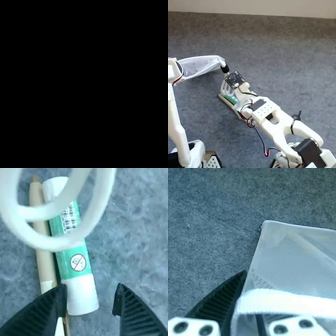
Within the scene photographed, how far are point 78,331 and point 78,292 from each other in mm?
29

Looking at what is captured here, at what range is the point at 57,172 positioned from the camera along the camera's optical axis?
139 millimetres

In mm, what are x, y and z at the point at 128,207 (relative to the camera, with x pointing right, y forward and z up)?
(30, 138, 30)

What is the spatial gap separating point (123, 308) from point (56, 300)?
3.5 centimetres

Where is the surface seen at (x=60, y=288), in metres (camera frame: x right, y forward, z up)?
(-0.014, 0.118, -0.021)

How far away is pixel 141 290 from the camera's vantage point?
5.29 inches

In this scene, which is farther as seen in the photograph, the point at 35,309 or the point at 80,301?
the point at 80,301

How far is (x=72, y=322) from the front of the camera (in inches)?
5.25

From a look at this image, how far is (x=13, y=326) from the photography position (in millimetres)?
89

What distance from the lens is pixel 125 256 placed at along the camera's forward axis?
0.136m

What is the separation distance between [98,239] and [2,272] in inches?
2.64

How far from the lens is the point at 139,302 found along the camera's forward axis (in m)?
0.107

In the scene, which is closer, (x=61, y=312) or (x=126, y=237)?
(x=61, y=312)

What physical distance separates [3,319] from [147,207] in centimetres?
12.0

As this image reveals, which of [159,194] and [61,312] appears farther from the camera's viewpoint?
[159,194]

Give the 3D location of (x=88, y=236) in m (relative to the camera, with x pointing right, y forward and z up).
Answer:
(0.003, 0.136, 0.010)

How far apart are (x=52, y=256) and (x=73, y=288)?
0.083ft

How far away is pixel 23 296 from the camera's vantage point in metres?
0.134

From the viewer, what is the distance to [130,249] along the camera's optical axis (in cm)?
13.6

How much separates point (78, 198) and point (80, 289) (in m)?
0.061

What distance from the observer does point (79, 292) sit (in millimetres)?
122
